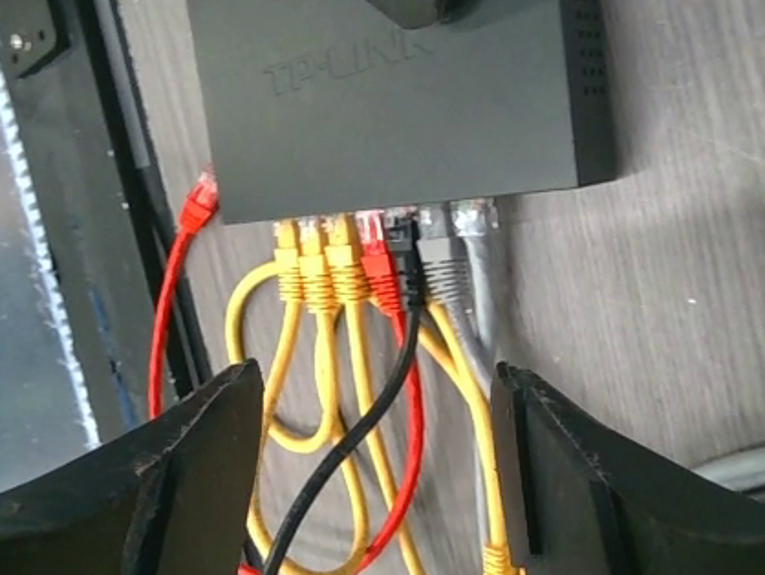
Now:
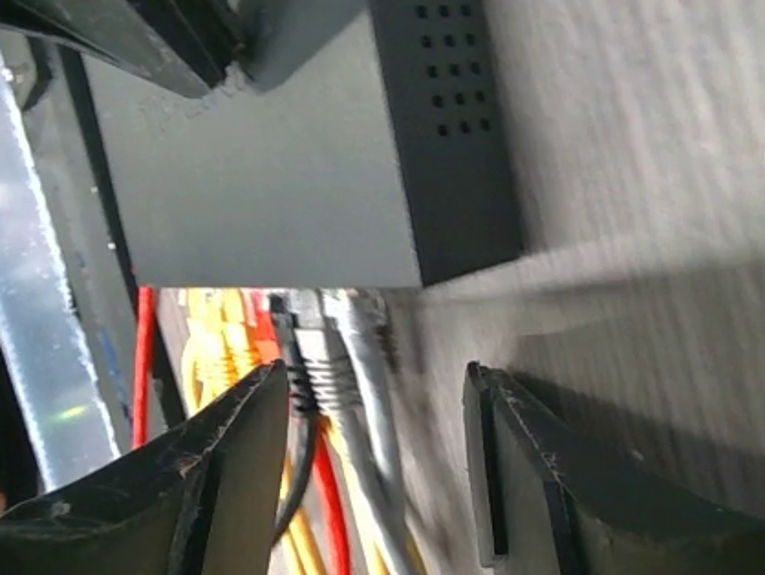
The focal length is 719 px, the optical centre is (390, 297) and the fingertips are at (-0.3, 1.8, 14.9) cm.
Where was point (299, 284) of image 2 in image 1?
[435, 200]
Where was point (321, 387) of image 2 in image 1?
[439, 282]
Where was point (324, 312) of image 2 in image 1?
[450, 222]
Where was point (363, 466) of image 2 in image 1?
[469, 339]
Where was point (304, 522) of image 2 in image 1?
[376, 431]
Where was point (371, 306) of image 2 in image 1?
[491, 217]
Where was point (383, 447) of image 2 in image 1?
[487, 324]
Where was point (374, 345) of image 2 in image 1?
[492, 243]
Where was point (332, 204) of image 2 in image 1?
[495, 133]
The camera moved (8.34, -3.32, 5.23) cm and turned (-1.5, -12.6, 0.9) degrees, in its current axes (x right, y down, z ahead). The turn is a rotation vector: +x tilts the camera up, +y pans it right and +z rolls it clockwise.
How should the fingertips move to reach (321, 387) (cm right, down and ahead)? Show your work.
Match in image 1: (439, 282)
Lens distortion: small
With the camera's turn undone = (439, 282) rotated by (1.5, 12.6, -0.9) degrees = (603, 260)
Parallax in x = 603 - 321 = 282 px
Pixels from centre = 603 - 390 = 213 px
Depth = (focal length * move right - pixels from centre * move ahead) / parallax = (719 * 8.34 - 213 * 5.23) / 282 = (5996.46 - 1113.99) / 282 = 4882.47 / 282 = 17.3 cm
Right of the camera = (x - centre x) * depth / focal length = (321 - 390) * 17.3 / 719 = -1.7 cm
Down from the camera = (y - centre y) * depth / focal length = (387 - 297) * 17.3 / 719 = 2.2 cm
Offset = (right, down, depth) - fingertips = (-1.7, 2.2, 17.3) - (-0.3, 1.8, 14.9) = (-1.4, 0.4, 2.4) cm
Between the fingers? no
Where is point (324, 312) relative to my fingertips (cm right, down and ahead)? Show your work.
Match in image 1: (450, 222)
Lens distortion: small
With the camera's turn undone = (450, 222) rotated by (1.5, 12.6, -0.9) degrees = (614, 197)
Parallax in x = 614 - 324 = 290 px
Pixels from centre = 614 - 390 = 224 px
Depth = (focal length * move right - pixels from centre * move ahead) / parallax = (719 * 8.34 - 224 * 5.23) / 290 = (5996.46 - 1171.52) / 290 = 4824.94 / 290 = 16.6 cm
Right of the camera = (x - centre x) * depth / focal length = (324 - 390) * 16.6 / 719 = -1.5 cm
Down from the camera = (y - centre y) * depth / focal length = (312 - 297) * 16.6 / 719 = 0.3 cm
Offset = (right, down, depth) - fingertips = (-1.5, 0.3, 16.6) - (-0.3, 1.8, 14.9) = (-1.2, -1.5, 1.7) cm
Between the fingers? no
